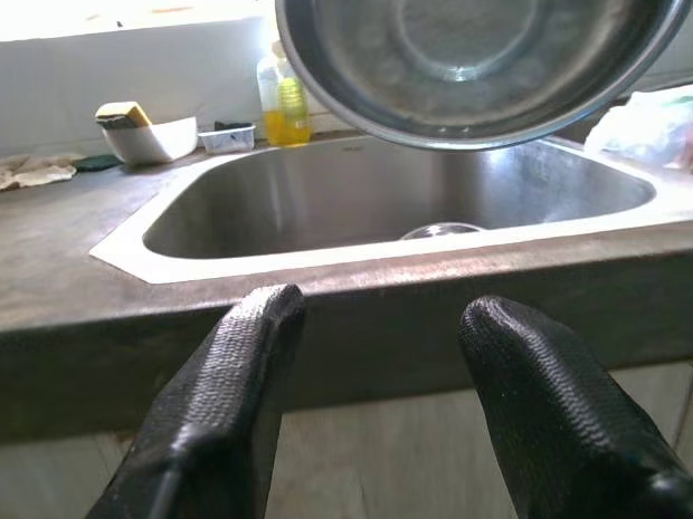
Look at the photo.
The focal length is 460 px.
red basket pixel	no red basket in view
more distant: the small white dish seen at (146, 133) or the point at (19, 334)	the small white dish seen at (146, 133)
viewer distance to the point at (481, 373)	9cm
